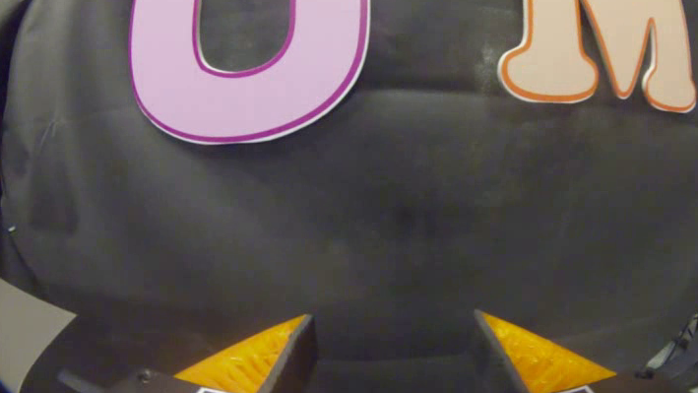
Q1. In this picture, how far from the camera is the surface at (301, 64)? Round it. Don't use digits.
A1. twenty-five centimetres

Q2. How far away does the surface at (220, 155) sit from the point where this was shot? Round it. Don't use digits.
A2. twenty-nine centimetres

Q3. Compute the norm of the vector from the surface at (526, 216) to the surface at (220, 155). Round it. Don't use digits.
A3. thirty centimetres

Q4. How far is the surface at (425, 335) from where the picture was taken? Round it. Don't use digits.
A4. thirty-four centimetres

